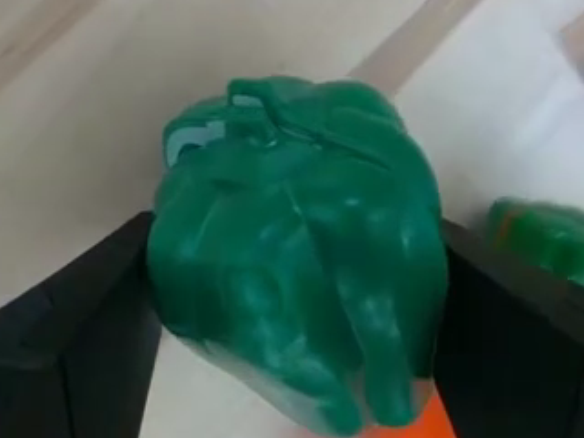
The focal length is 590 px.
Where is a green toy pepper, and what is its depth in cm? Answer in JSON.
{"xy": [297, 262], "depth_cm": 7.8}
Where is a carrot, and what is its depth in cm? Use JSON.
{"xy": [575, 253], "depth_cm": 10.7}
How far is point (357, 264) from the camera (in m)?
0.078
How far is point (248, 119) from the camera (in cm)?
9.4
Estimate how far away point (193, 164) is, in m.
0.093
